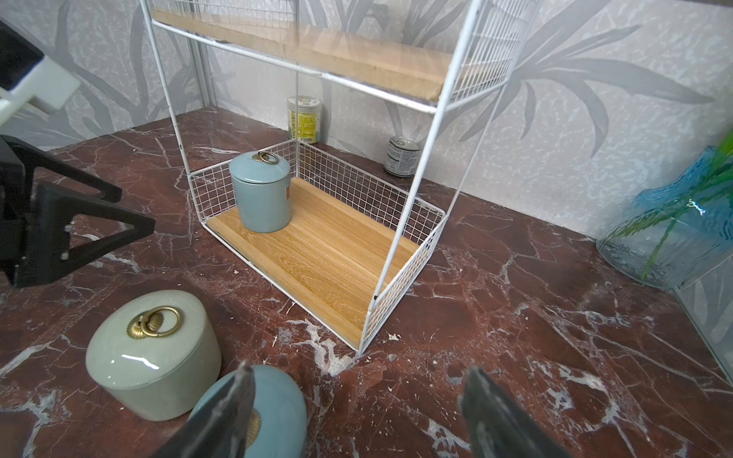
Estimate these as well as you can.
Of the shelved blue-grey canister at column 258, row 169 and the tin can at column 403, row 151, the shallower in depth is the shelved blue-grey canister.
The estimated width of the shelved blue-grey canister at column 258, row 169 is 0.07 meters.
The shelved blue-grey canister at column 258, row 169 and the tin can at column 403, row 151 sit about 0.33 meters from each other.
